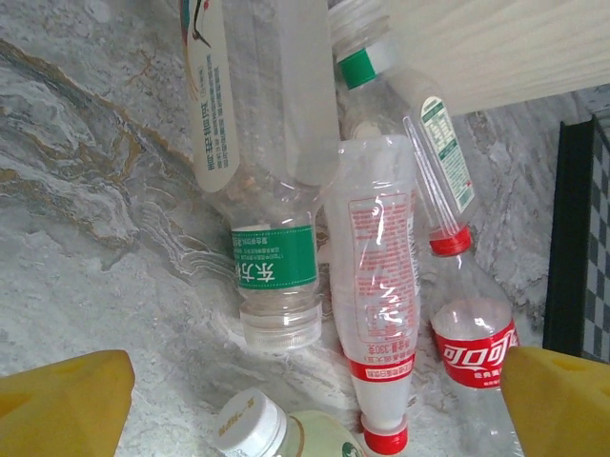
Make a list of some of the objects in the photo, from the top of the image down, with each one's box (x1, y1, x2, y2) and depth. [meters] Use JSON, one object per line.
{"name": "clear plastic bottle", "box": [180, 0, 338, 350], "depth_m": 0.154}
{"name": "clear plastic bottle", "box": [329, 0, 478, 240], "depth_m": 0.230}
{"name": "light wooden board", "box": [388, 0, 610, 114], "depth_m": 0.235}
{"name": "white plastic bottle", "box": [325, 135, 420, 455], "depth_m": 0.198}
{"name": "Coca-Cola bottle", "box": [426, 227, 523, 457], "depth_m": 0.280}
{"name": "bottle with white cap", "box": [214, 387, 366, 457], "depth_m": 0.161}

